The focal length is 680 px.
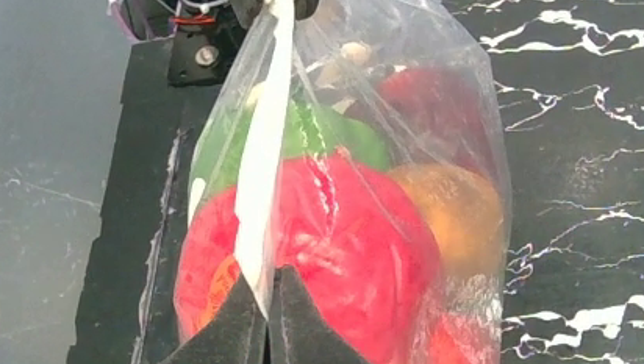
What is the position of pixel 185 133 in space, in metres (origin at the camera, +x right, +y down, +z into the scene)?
(-0.107, -0.037, 0.520)

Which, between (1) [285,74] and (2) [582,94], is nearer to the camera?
(1) [285,74]

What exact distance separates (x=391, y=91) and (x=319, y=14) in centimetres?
3.0

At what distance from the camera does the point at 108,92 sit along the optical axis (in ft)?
1.856

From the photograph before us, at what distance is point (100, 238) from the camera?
1.610 ft

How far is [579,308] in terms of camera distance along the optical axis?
383 millimetres

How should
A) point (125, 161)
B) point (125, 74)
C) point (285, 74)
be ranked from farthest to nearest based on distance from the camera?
point (125, 74), point (125, 161), point (285, 74)

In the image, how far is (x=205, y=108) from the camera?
0.527 metres

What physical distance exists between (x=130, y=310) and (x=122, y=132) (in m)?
0.156

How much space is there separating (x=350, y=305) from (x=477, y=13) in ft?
1.294

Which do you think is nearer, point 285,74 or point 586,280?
point 285,74

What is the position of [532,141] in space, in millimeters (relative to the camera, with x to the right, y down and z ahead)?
(133, -26, 442)

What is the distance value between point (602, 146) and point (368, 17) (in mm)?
272

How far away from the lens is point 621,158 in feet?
1.381

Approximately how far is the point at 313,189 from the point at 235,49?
0.398 meters

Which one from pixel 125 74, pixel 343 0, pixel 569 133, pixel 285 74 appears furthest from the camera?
pixel 125 74

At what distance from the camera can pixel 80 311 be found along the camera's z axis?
1.520 ft

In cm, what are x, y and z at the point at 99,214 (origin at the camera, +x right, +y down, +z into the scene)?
(-16.9, 2.5, 50.3)

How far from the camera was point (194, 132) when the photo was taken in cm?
51.7

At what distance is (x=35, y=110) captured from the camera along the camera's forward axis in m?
0.579

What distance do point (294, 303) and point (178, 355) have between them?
29 millimetres

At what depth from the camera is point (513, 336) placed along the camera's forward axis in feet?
1.262

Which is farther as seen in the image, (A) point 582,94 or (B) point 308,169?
(A) point 582,94
